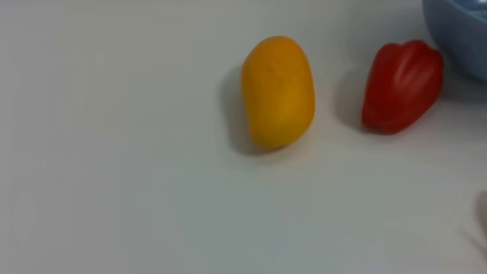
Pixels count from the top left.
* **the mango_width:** 5.5 cm.
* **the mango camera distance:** 39.5 cm.
